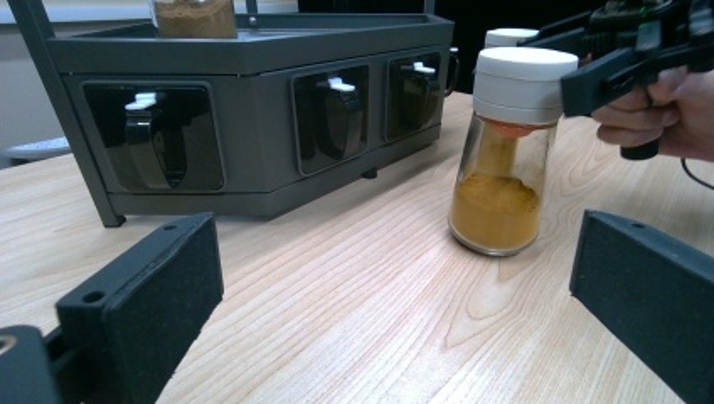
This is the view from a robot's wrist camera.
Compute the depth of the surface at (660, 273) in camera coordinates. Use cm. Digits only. 6.9
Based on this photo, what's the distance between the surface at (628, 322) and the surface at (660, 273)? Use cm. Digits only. 1.4
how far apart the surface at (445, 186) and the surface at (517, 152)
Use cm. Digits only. 13.7
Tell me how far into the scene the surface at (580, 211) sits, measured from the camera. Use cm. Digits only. 32.5
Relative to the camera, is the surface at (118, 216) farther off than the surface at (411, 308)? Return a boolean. True
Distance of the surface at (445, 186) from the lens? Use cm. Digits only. 36.8
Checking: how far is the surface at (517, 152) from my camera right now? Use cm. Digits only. 23.2
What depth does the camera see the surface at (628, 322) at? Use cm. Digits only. 7.7
